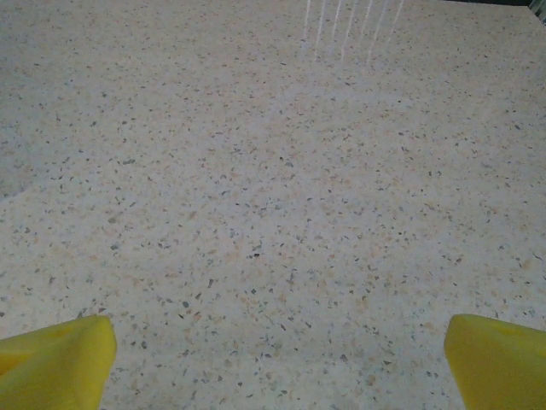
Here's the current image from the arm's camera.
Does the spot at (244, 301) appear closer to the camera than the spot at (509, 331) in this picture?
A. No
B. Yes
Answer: A. No
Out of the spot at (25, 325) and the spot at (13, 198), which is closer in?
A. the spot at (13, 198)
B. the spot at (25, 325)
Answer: B. the spot at (25, 325)
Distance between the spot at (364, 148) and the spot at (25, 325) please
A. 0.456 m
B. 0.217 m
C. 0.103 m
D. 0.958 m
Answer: B. 0.217 m
